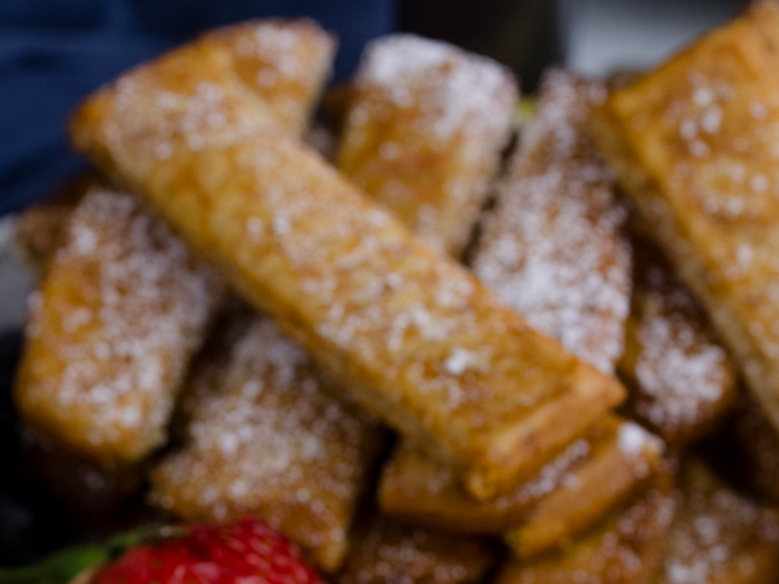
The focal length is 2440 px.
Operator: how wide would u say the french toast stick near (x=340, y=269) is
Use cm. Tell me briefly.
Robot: Approximately 2.3 cm.
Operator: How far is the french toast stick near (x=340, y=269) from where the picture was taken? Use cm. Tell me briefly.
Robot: About 35.3 cm from the camera.
